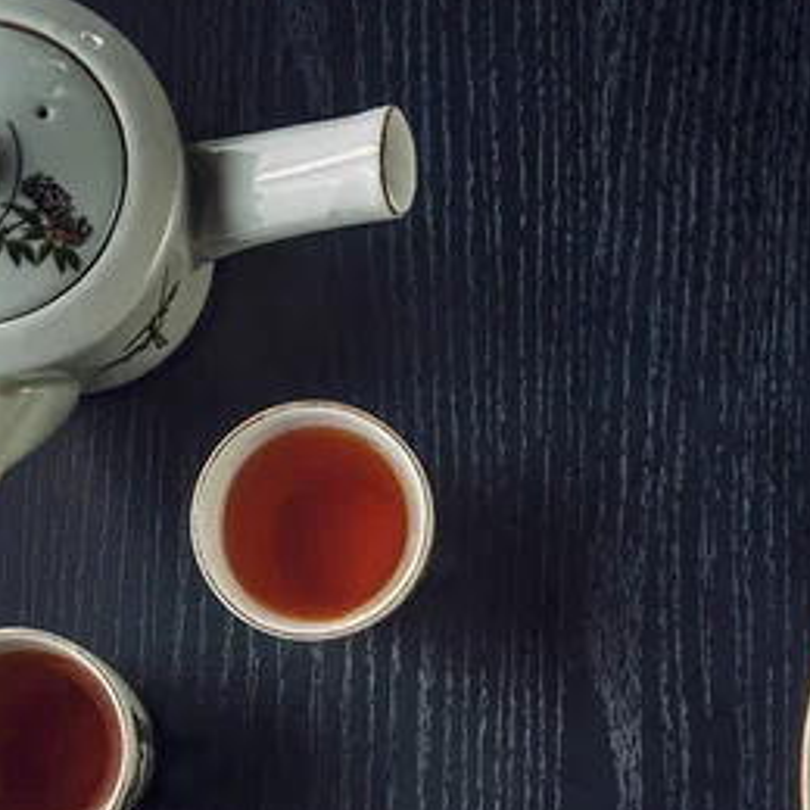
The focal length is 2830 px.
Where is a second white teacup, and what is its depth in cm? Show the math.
Location: (313, 521)
Endpoints: (194, 556), (428, 487)
Apparent size = √((428 − 194)² + (556 − 487)²) = 244 px
Physical size ≈ 7.5 cm
Depth = focal length × physical size ÷ apparent size = 2830 × 7.5 ÷ 244 = 87.0 cm
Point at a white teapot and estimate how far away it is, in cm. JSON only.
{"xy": [38, 207], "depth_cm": 77.2}
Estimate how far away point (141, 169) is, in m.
0.782
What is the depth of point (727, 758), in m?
0.875
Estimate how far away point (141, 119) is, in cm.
78.3
